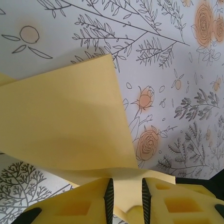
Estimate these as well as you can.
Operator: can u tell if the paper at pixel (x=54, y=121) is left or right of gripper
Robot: left
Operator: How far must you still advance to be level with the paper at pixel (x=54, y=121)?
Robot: 1.8 cm
